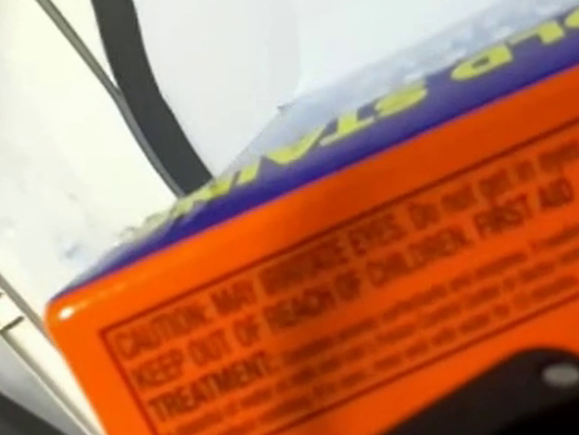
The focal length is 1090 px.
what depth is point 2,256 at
Close to 448 millimetres.
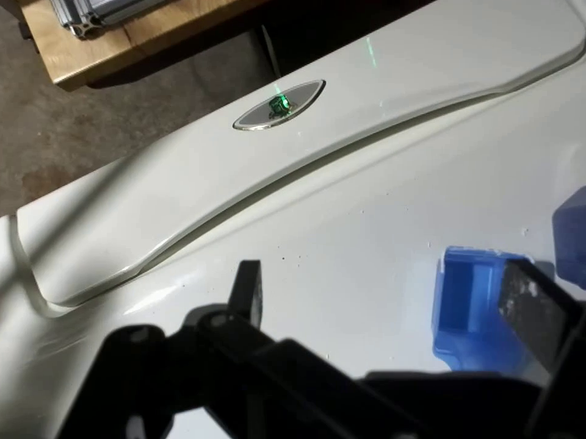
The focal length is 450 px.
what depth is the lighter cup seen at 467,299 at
Close to 315 millimetres.
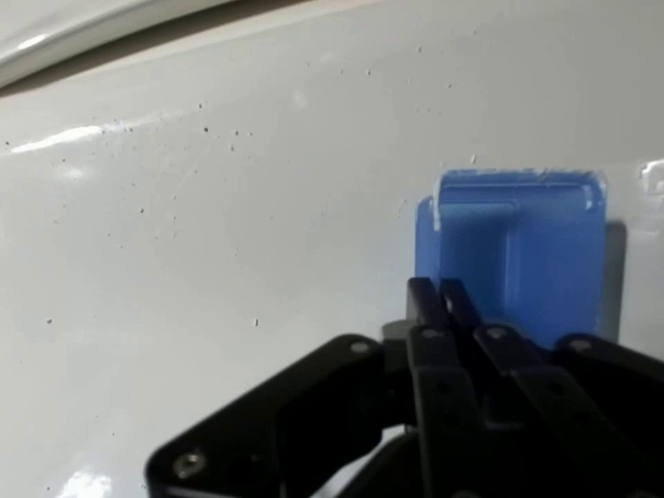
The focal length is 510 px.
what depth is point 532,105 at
Close to 221 millimetres.
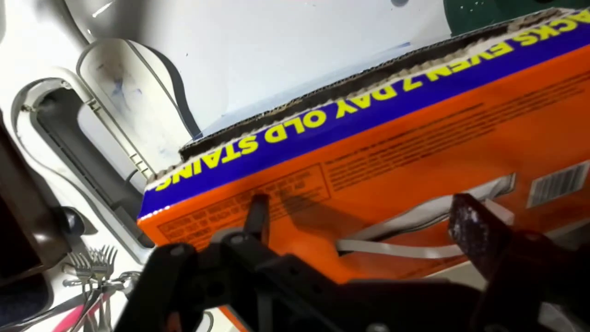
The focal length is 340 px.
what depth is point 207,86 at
Close to 470 millimetres.
